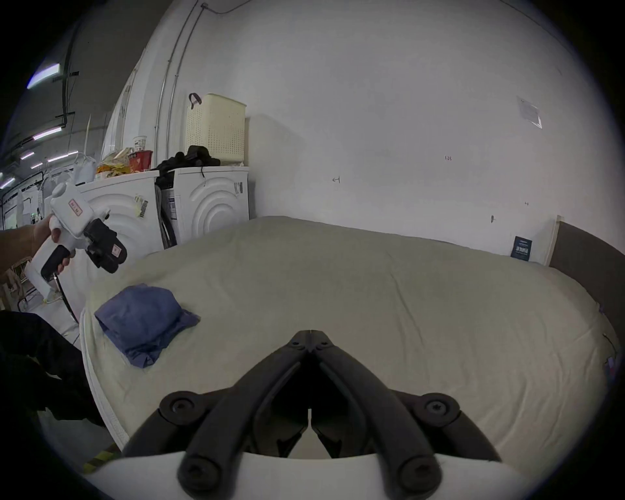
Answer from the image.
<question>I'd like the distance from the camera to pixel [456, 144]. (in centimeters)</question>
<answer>~69.4 cm</answer>
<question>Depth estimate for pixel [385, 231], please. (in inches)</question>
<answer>~40.5 in</answer>
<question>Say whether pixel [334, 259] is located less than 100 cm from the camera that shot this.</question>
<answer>yes</answer>
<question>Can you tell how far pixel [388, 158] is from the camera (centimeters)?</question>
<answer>~89.2 cm</answer>
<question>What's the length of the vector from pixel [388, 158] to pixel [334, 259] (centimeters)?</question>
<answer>~71.4 cm</answer>
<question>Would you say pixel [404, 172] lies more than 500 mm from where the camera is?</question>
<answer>yes</answer>
